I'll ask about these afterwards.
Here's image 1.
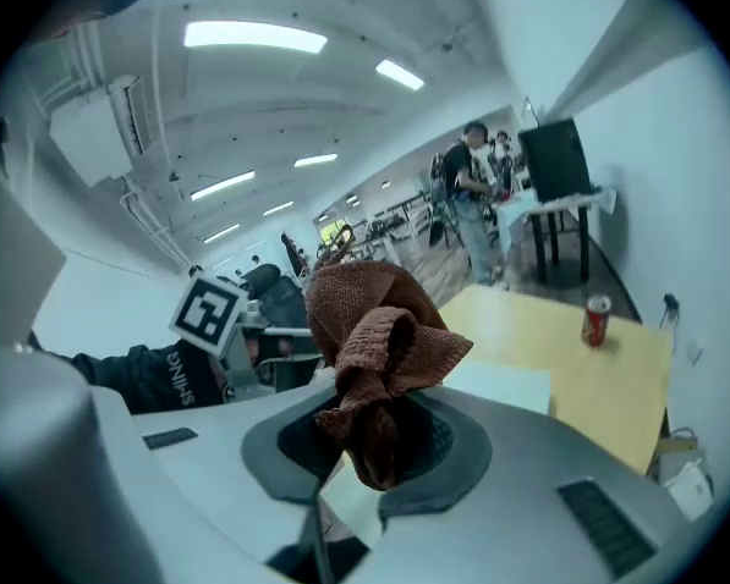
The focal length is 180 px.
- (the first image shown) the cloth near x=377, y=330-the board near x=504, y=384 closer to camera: cloth
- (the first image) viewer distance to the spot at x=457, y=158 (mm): 1247
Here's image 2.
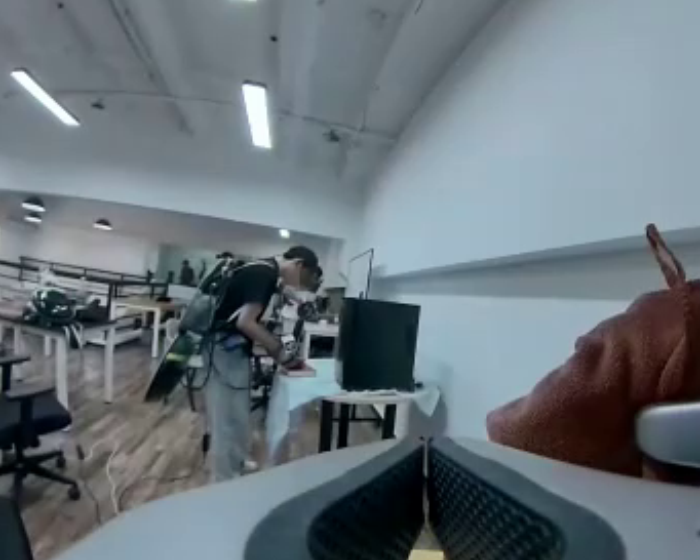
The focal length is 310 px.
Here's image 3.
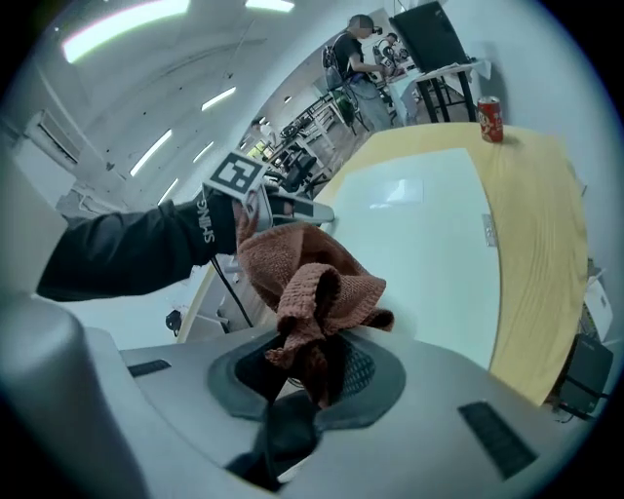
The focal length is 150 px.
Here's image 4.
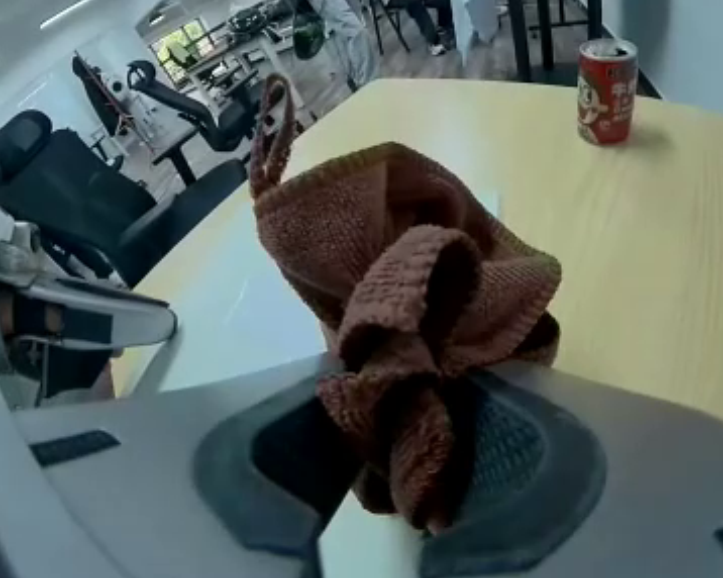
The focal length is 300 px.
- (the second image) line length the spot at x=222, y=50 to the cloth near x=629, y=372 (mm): 3768
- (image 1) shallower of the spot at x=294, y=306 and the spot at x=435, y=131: spot at x=294, y=306
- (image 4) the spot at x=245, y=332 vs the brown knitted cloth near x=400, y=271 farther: spot at x=245, y=332
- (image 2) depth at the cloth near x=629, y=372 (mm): 95
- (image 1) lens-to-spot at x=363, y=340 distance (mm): 81
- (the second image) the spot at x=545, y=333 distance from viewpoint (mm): 1068
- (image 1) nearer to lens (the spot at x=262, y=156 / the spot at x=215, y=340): spot at x=215, y=340
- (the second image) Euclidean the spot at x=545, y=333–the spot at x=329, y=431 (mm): 1346
